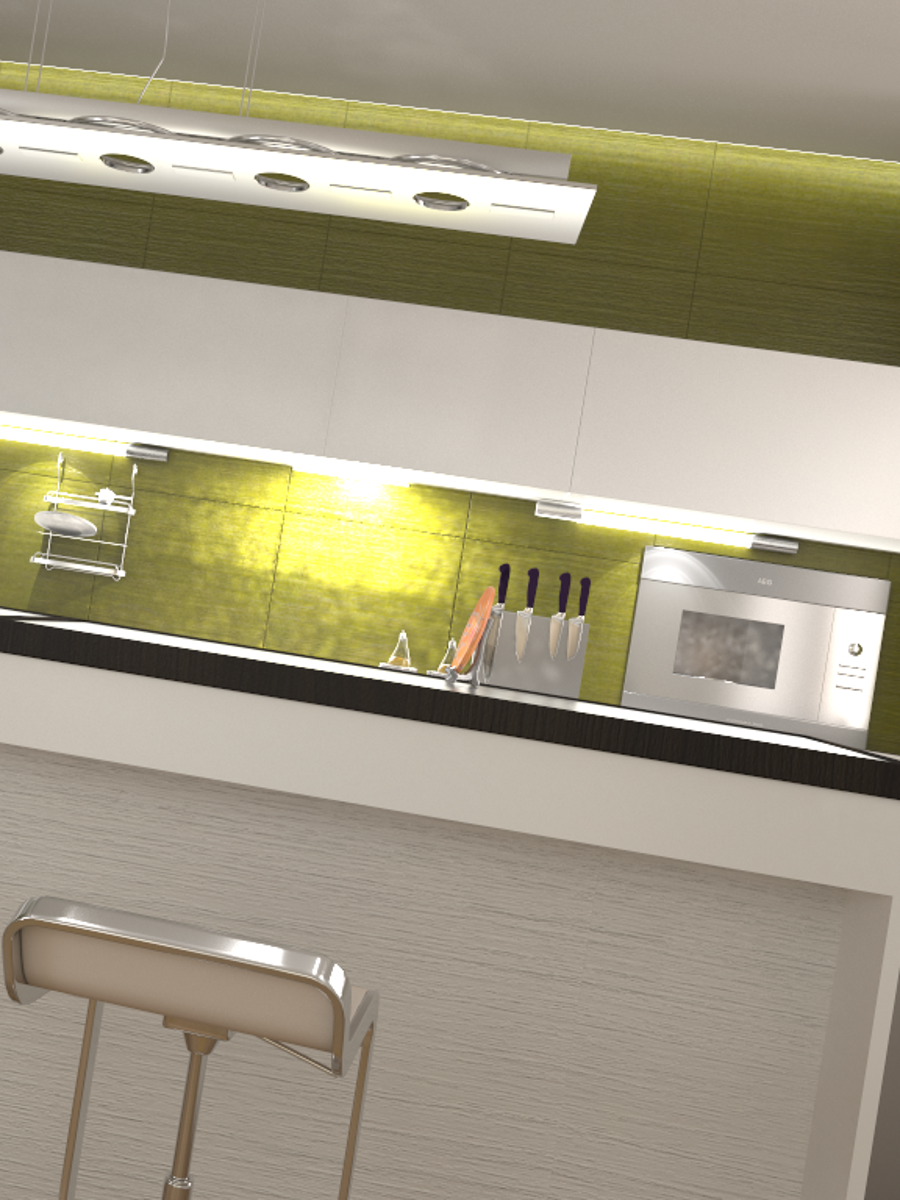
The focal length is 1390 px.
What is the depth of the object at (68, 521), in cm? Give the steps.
Edge pixels: (34, 519), (92, 526)
Actual size ~ 16.9 cm
Apparent size = sqrt((92 - 34)**2 + (526 - 519)**2) = 58 px
Distance = focal length * actual size / apparent size = 1390 * 16.9 / 58 = 405.0 cm
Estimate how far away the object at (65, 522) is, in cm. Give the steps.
Edge pixels: (34, 519), (95, 527)
Actual size ~ 17.7 cm
Apparent size = sqrt((95 - 34)**2 + (527 - 519)**2) = 62 px
Distance = focal length * actual size / apparent size = 1390 * 17.7 / 62 = 396.8 cm
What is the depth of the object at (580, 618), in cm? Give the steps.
Edge pixels: (582, 578), (573, 659)
Actual size ~ 22.1 cm
Apparent size = sqrt((582 - 573)**2 + (659 - 578)**2) = 81 px
Distance = focal length * actual size / apparent size = 1390 * 22.1 / 81 = 379.2 cm
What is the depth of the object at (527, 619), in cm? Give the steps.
Edge pixels: (533, 568), (516, 659)
Actual size ~ 25.1 cm
Apparent size = sqrt((533 - 516)**2 + (659 - 568)**2) = 93 px
Distance = focal length * actual size / apparent size = 1390 * 25.1 / 93 = 375.2 cm
